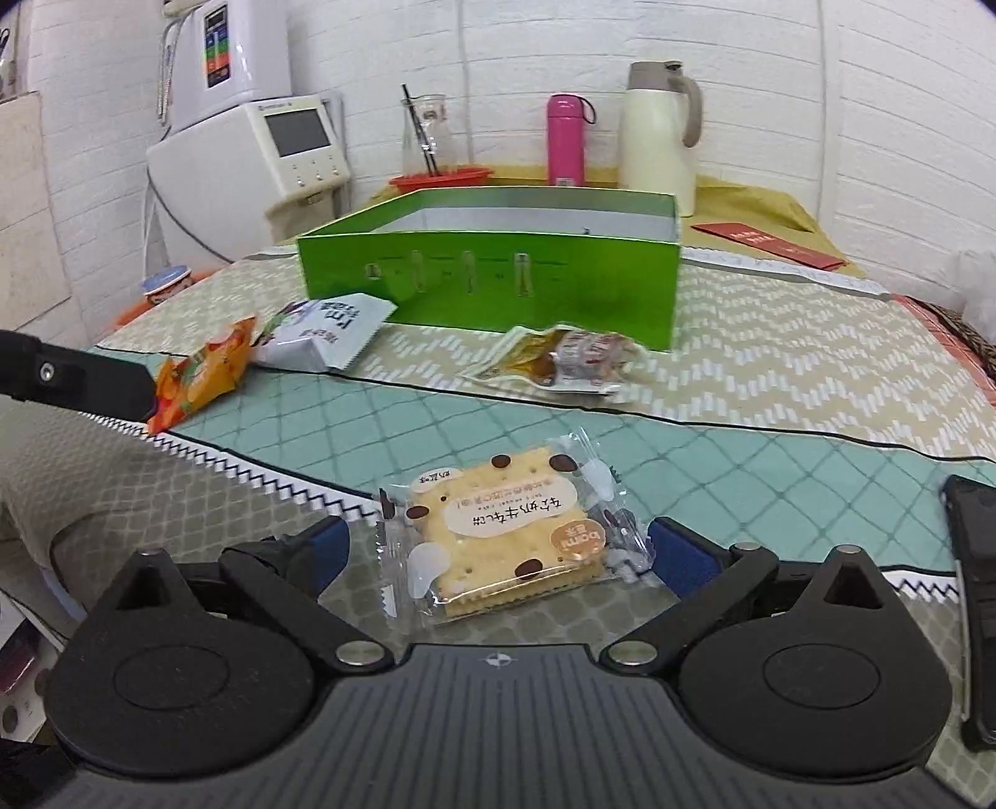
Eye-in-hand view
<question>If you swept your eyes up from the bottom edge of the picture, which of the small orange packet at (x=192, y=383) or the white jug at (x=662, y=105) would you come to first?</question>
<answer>the small orange packet</answer>
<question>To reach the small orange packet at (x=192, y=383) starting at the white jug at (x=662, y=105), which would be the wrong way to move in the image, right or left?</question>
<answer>right</answer>
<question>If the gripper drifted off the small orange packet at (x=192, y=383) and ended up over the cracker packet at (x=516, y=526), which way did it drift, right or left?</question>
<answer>right</answer>
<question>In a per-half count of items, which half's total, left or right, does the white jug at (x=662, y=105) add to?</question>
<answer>right</answer>
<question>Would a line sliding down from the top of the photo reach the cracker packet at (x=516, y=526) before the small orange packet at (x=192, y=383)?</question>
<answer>no</answer>
